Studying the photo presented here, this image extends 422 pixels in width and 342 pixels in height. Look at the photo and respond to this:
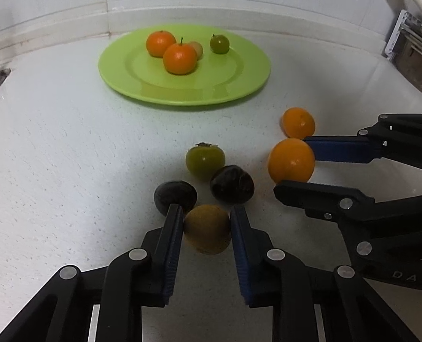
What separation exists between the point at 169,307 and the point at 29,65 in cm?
40.6

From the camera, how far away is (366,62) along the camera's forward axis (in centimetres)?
41.4

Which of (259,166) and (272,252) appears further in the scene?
(259,166)

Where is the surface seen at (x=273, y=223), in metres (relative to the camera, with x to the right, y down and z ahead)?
(0.046, 0.039, 0.167)

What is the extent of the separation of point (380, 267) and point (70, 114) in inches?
10.95

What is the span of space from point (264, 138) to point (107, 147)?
0.15m

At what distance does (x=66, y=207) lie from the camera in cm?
15.3

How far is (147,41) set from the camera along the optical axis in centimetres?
26.7

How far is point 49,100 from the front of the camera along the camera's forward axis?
223 mm

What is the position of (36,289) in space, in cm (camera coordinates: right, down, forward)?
(-11.8, 8.5, 11.2)

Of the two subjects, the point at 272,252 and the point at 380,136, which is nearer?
the point at 272,252

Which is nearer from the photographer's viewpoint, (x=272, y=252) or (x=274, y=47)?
(x=272, y=252)

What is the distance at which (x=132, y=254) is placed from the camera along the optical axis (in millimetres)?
81

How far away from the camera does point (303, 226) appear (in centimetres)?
16.7

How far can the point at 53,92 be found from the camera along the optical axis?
23.3 cm

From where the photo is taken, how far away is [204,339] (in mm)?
115

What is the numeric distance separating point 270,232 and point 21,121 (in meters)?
0.28

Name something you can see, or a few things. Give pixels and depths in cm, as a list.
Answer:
- large orange (291, 161): 14.3 cm
- brown-yellow fruit (207, 229): 11.9 cm
- small green fruit (219, 43): 28.9 cm
- green plate (140, 92): 21.4 cm
- green persimmon (205, 161): 16.8 cm
